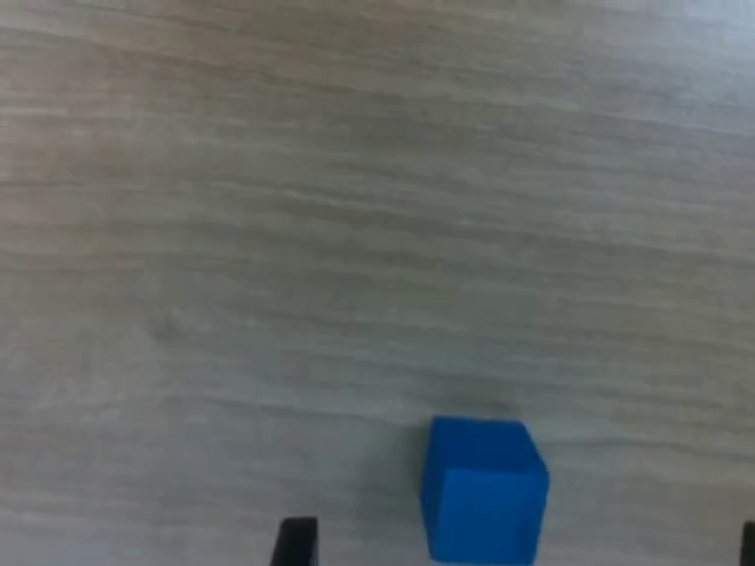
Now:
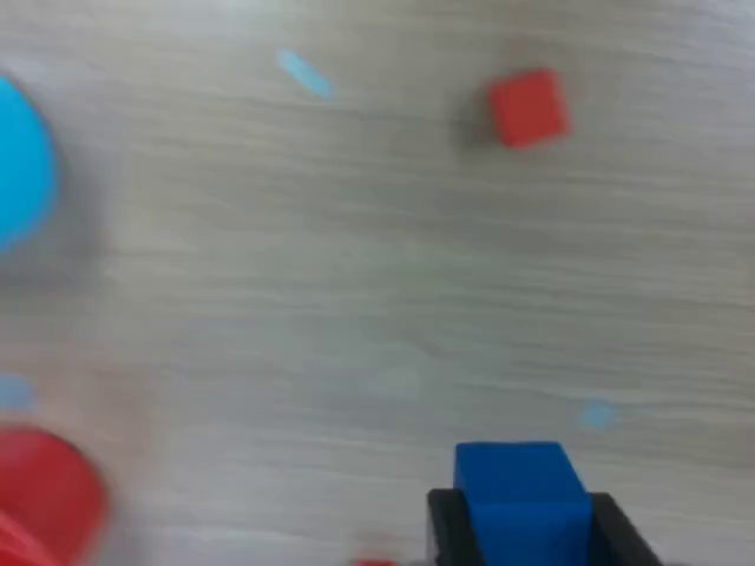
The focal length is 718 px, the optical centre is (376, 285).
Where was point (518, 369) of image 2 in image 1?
[330, 374]
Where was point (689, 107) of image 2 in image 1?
out of view
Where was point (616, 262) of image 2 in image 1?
[512, 168]
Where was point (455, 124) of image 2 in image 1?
out of view
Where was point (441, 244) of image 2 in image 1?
[170, 111]
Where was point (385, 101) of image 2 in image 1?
out of view
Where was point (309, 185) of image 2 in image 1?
out of view
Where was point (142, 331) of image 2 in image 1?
out of view
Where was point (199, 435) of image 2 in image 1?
out of view
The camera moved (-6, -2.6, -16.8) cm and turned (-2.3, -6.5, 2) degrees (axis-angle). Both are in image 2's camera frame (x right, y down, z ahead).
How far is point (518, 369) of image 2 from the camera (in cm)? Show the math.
In image 1: (330, 374)
Lens distortion: small
With the camera's turn undone = (330, 374) rotated by (2.3, 6.5, -2) degrees = (414, 345)
Shift in x = 414 - 518 = -104 px
Pixels from centre = 414 - 376 = 38 px
Depth = (focal length * move right - pixels from centre * move ahead) / shift = (718 * (-6) - 38 * (-16.8)) / (-104) = (-4308 - (-638.4)) / (-104) = -3669.6 / (-104) = 35.3 cm
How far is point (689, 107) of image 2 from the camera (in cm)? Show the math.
In image 1: out of view, so can't triangulate
Depth by eye: about 31.3 cm
